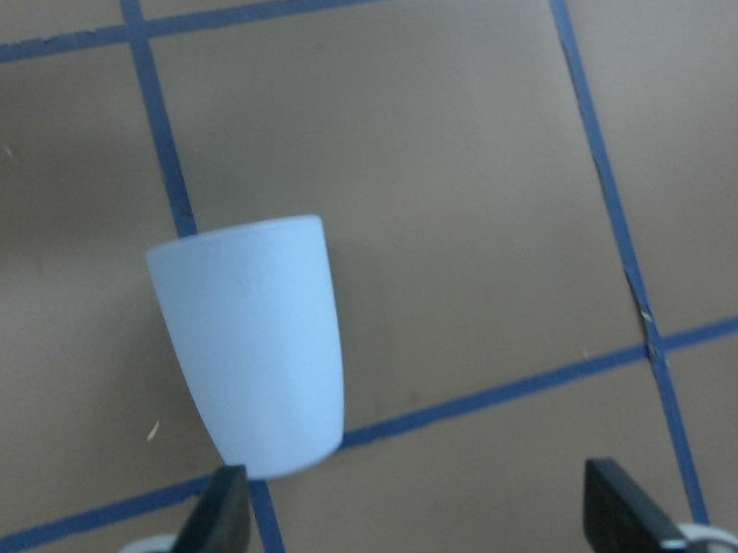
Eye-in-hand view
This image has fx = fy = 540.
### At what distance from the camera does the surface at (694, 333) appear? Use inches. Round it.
13 in

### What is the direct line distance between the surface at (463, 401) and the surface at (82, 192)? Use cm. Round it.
23 cm

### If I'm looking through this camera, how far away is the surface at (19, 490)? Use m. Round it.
0.26 m

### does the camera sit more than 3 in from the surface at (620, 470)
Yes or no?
yes

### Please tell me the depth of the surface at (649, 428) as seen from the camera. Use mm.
317 mm

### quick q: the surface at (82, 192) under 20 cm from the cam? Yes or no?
no

